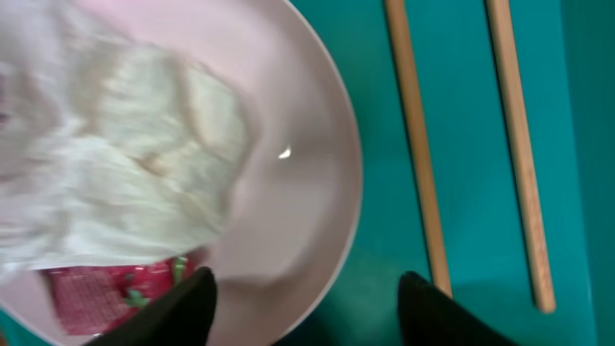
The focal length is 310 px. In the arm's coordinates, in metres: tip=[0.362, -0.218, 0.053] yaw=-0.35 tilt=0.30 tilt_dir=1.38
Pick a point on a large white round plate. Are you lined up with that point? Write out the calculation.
Large white round plate: at (279, 255)
Where the gripper would land: (311, 232)
Offset right in the picture ≈ -0.015 m
Offset up in the picture ≈ -0.013 m
Picture right, in the arm's axes = (cos(yaw), sin(yaw)) = (cos(-0.35), sin(-0.35)) = (0.939, -0.343)
Picture up, in the arm's axes = (-sin(yaw), cos(yaw)) = (0.343, 0.939)
Move = offset right · picture right + offset up · picture up = -0.015 · (0.939, -0.343) + (-0.013) · (0.343, 0.939) = (-0.019, -0.007) m
Target = tip + move = (0.362, -0.218) + (-0.019, -0.007) = (0.343, -0.225) m
Distance to move = √((-0.019)² + (-0.007)²) = 0.02025 m
Lined up (within 0.02 m)? 0.02025 ≥ 0.02, so no
